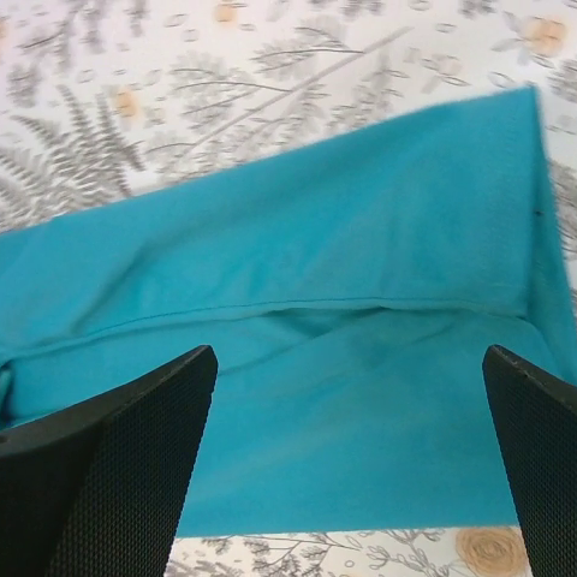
Along the gripper's pointing direction, the teal cloth at pixel (350, 269) lies ahead of the fingertips by 70mm.
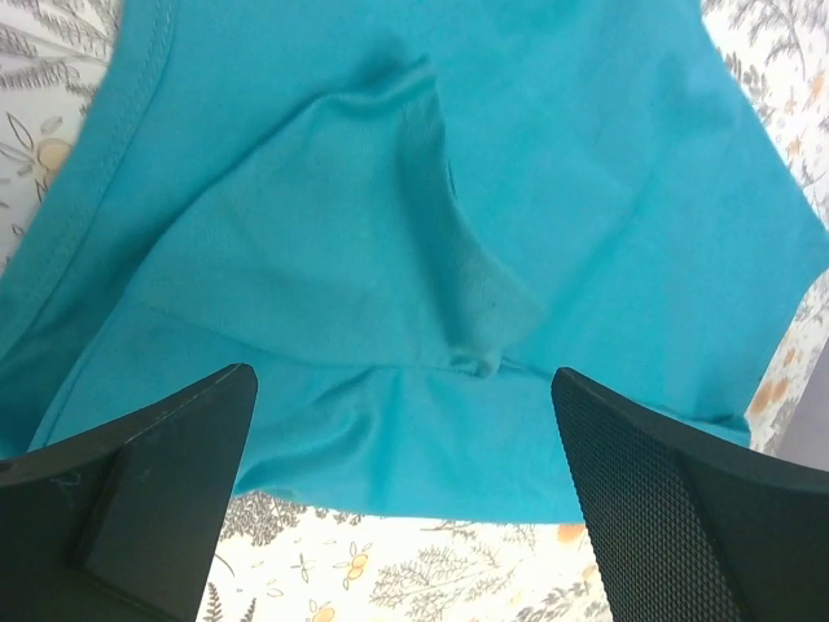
Along the gripper's pointing direction, the teal cloth at pixel (409, 207) lies ahead of the fingertips by 99mm.
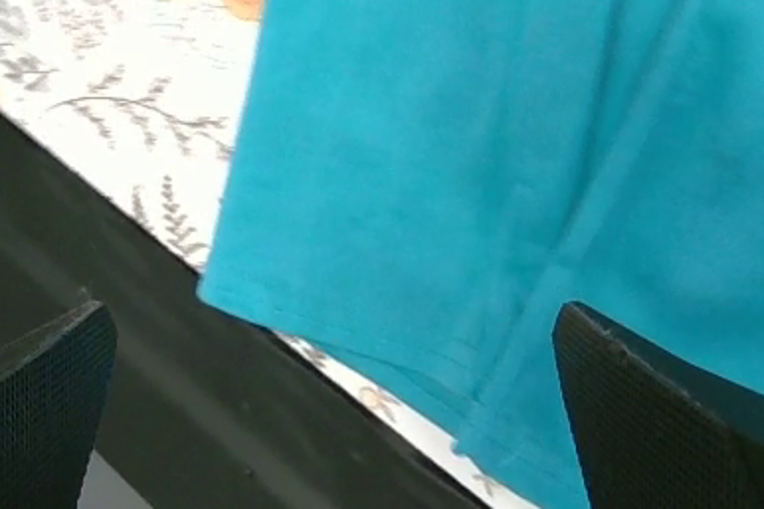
Along the gripper's pointing direction, the teal cloth at pixel (618, 18) lies ahead of the fingertips by 94mm.
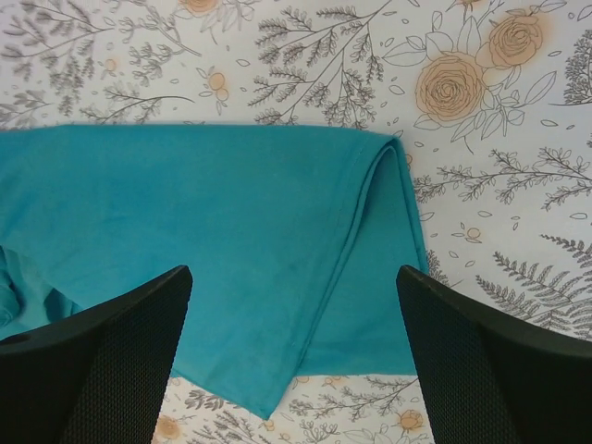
Along the gripper's pointing direction, the teal cloth at pixel (290, 222) lies ahead of the fingertips by 95mm.
